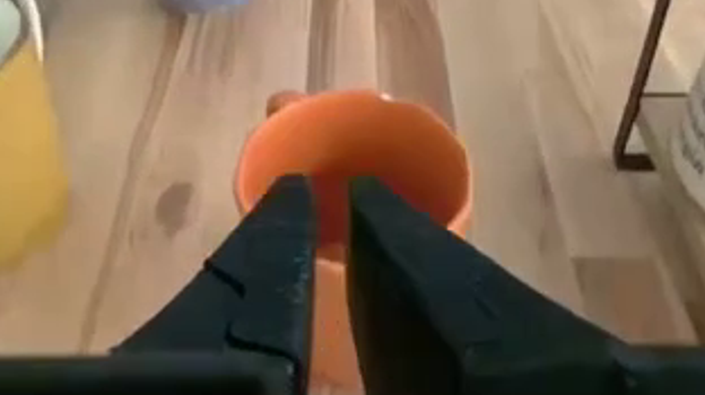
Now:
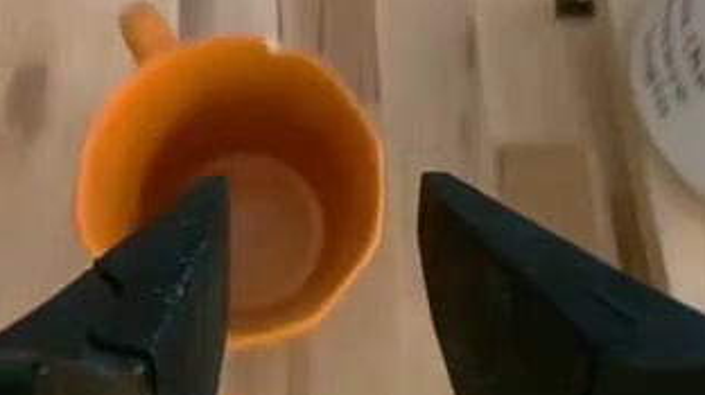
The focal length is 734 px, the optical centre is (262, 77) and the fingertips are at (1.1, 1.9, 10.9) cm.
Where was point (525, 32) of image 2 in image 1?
[590, 177]
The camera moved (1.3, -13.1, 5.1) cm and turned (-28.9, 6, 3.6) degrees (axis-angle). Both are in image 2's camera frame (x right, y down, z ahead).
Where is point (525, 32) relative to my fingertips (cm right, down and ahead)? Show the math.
Match in image 1: (590, 177)
Lens distortion: small
Without the rotation = (590, 177) rotated by (28.9, -6, -3.6) degrees = (513, -223)
Shift in y = -223 - 32 = -255 px
Pixels from centre = -223 - 77 = -300 px
Depth = (focal length × move down - pixels from centre × move ahead) / shift = (734 × (-13.1) - (-300) × 5.1) / (-255) = (-9615.4 - (-1530)) / (-255) = -8085.4 / (-255) = 31.7 cm
Right of the camera = (x - centre x) × depth / focal length = (525 - 262) × 31.7 / 734 = 11.4 cm
Down from the camera = (y - centre y) × depth / focal length = (32 - 77) × 31.7 / 734 = -1.9 cm
Offset = (right, down, depth) - fingertips = (11.4, -1.9, 31.7) - (1.1, 1.9, 10.9) = (10.3, -3.8, 20.8) cm
Between the fingers? no
